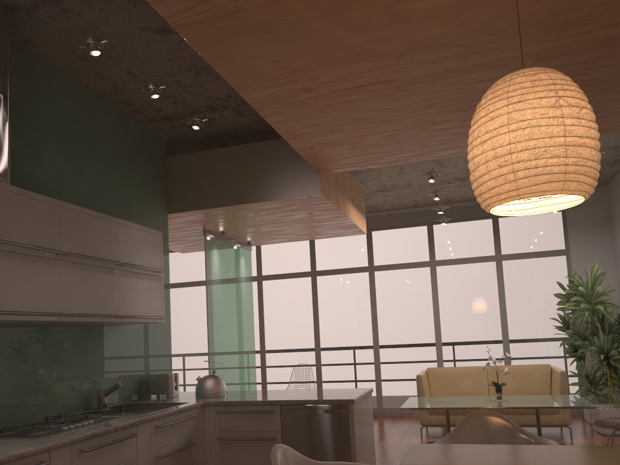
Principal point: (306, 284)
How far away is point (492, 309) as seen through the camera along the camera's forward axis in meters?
8.44

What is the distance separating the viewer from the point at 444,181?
24.3 feet

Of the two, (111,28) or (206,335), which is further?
(206,335)

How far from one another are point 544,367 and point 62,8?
21.6 feet

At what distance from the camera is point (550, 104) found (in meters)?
1.63

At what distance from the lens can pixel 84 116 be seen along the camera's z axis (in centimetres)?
416

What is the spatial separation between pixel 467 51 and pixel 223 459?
3.23 m

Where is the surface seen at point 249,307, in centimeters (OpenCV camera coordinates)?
(-75, 30, 706)

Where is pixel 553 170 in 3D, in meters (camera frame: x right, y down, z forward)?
(0.75, -0.34, 1.62)

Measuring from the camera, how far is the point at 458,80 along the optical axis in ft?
10.1

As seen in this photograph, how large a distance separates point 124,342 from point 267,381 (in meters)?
5.26

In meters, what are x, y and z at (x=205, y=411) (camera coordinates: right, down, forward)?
(-0.79, 0.99, 4.17)

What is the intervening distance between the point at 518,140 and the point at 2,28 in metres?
3.00

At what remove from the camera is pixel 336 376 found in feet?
29.9

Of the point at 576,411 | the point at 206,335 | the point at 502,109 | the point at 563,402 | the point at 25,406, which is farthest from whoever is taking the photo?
the point at 206,335

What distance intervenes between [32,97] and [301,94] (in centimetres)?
192

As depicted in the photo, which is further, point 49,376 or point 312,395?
point 312,395

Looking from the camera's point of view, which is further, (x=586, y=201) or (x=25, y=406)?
(x=586, y=201)

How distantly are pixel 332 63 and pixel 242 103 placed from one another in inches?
77.6

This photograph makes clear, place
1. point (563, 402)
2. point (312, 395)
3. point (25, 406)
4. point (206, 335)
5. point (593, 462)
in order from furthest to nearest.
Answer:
1. point (206, 335)
2. point (563, 402)
3. point (312, 395)
4. point (25, 406)
5. point (593, 462)

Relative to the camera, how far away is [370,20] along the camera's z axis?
2.45 m

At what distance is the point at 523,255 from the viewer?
8.36m

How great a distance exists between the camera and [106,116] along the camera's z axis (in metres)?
4.43
